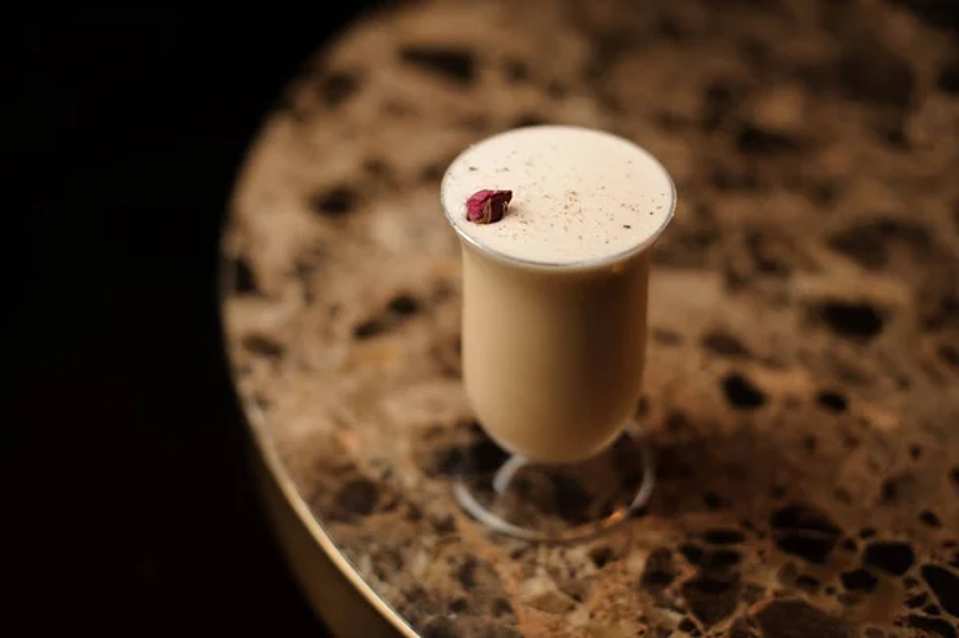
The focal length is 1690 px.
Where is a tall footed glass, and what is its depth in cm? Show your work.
Position in the image: (555, 325)
Endpoints: (555, 539), (558, 127)
Apparent size = √((558 − 555)² + (539 − 127)²) = 412 px
Physical size ≈ 13.6 cm
Distance from the camera = focal length × physical size ÷ apparent size = 1690 × 13.6 ÷ 412 = 55.8 cm
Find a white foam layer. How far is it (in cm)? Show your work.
Position in the image: (561, 194)
Endpoints: (441, 187), (675, 202)
Apparent size = √((675 − 441)² + (202 − 187)²) = 234 px
Physical size ≈ 7.5 cm
Distance from the camera = focal length × physical size ÷ apparent size = 1690 × 7.5 ÷ 234 = 54.2 cm
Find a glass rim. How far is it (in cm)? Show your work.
Position in the image: (580, 261)
Endpoints: (459, 235), (675, 208)
Apparent size = √((675 − 459)² + (235 − 208)²) = 218 px
Physical size ≈ 6.6 cm
Distance from the camera = focal length × physical size ÷ apparent size = 1690 × 6.6 ÷ 218 = 51.2 cm
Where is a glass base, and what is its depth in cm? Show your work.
Position in the image: (557, 491)
Endpoints: (456, 498), (652, 483)
Apparent size = √((652 − 456)² + (498 − 483)²) = 197 px
Physical size ≈ 7.1 cm
Distance from the camera = focal length × physical size ÷ apparent size = 1690 × 7.1 ÷ 197 = 60.9 cm
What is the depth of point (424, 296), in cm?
69.1
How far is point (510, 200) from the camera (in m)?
0.538
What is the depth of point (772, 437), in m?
0.629
